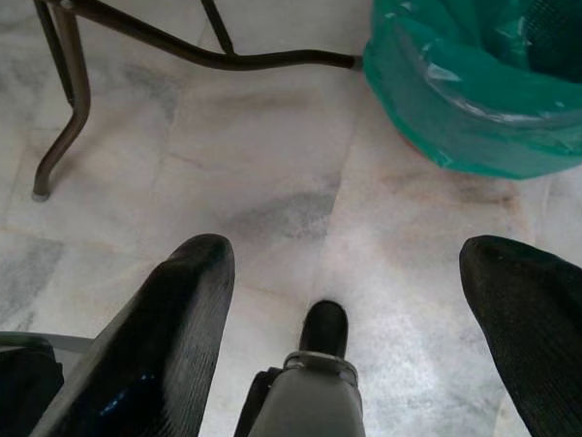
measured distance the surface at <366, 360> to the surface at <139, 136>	55.5 centimeters
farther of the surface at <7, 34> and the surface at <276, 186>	the surface at <7, 34>
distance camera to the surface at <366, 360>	61.5 centimeters
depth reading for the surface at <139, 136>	71.4 centimeters
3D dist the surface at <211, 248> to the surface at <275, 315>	57.2 centimeters
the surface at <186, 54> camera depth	51.2 centimeters
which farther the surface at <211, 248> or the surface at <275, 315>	the surface at <275, 315>
